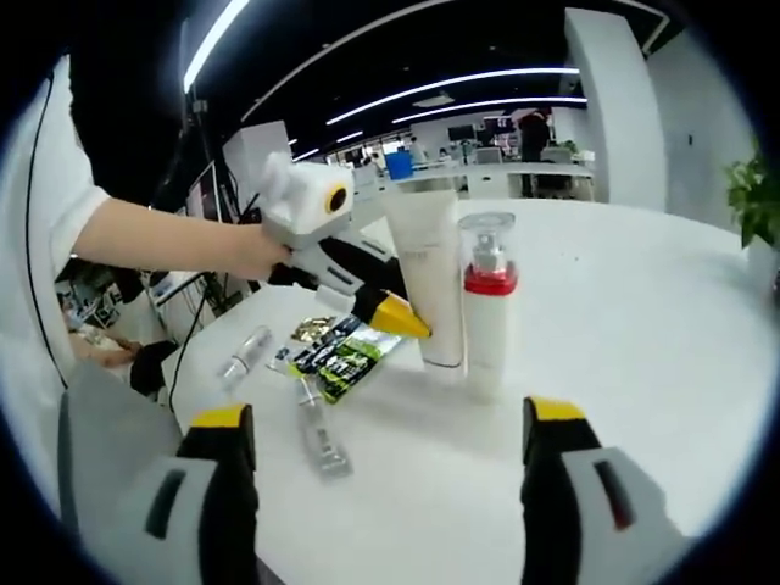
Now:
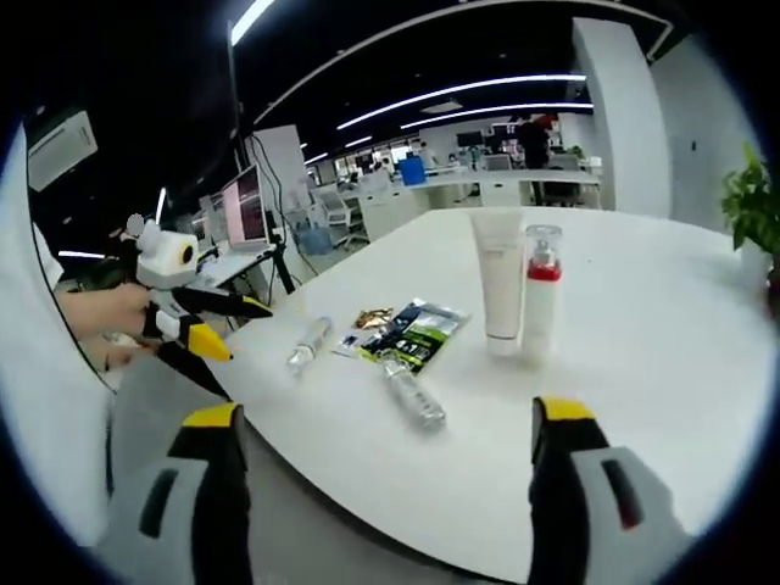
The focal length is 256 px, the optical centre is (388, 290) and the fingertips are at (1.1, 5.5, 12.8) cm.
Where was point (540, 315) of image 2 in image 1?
[487, 340]
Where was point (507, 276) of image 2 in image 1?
[436, 286]
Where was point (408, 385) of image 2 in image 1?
[313, 418]
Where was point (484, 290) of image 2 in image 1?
[411, 304]
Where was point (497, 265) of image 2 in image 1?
[421, 271]
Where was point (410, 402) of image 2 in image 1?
[311, 440]
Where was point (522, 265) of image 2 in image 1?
[455, 271]
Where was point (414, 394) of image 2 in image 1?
[316, 431]
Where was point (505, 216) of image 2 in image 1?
[430, 204]
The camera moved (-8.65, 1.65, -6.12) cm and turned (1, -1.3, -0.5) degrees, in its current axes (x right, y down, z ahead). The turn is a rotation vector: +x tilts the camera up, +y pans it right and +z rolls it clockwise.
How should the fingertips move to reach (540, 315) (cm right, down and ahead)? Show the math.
Same point in image 1: (487, 340)
Lens distortion: too large to triangulate
Estimated depth ≈ 24.2 cm
Right of the camera ≈ 16.6 cm
Down from the camera ≈ 2.6 cm
From the fingertips = (right, down, depth) − fingertips = (16.6, 2.6, 24.2) − (1.1, 5.5, 12.8) = (15.5, -2.9, 11.4) cm
Between the fingers? no
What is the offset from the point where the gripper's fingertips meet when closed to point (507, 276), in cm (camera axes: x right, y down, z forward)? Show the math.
Same point in image 1: (436, 286)
Lens distortion: too large to triangulate
Estimated depth ≈ 25.3 cm
Right of the camera ≈ 12.8 cm
Down from the camera ≈ -1.6 cm
From the fingertips = (right, down, depth) − fingertips = (12.8, -1.6, 25.3) − (1.1, 5.5, 12.8) = (11.7, -7.1, 12.5) cm
Between the fingers? no
